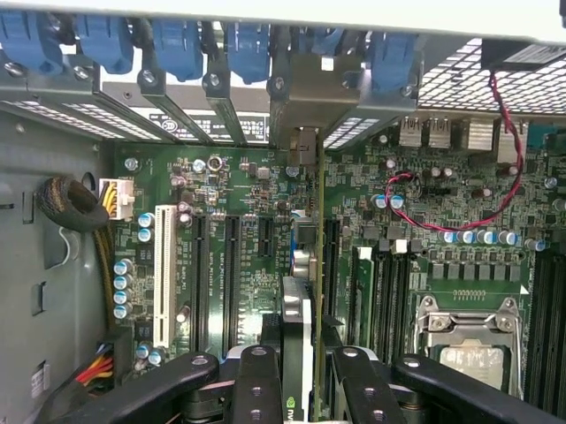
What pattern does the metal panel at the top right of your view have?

A mesh of small holes

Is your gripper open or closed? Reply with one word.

Closed

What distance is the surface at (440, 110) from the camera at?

Around 18.5cm.

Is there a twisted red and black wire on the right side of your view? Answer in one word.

Yes

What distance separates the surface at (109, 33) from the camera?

I'd estimate 9.3cm.

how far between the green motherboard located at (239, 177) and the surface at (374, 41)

It's about 13.3cm.

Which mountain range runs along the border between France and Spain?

The Pyrenees

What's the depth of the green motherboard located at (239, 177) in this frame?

Roughly 21.8cm from the viewpoint.

